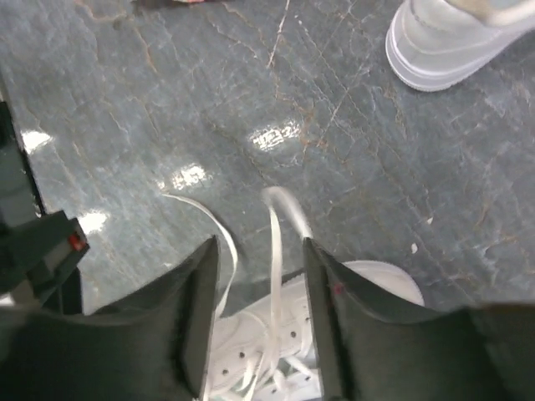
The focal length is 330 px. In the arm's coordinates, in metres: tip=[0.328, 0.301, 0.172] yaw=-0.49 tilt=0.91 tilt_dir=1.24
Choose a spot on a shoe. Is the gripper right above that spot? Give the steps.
Shoe: at (440, 41)
Spot straight below the gripper: (297, 228)
Gap right in the picture ~ 0.100 m
Gap up in the picture ~ 0.121 m
Picture right, in the arm's axes = (cos(yaw), sin(yaw)) = (cos(-0.49), sin(-0.49)) = (0.882, -0.471)
Picture up, in the arm's axes = (-sin(yaw), cos(yaw)) = (0.471, 0.882)
Move = gap right * picture right + gap up * picture up = 0.100 * (0.882, -0.471) + 0.121 * (0.471, 0.882) = (0.145, 0.060) m
Target = tip + move = (0.328, 0.301) + (0.145, 0.060) = (0.473, 0.361) m
Distance to move = sqrt(0.145**2 + 0.060**2) = 0.157 m
Lined up (within 0.02 m)? 0.157 >= 0.02, so no
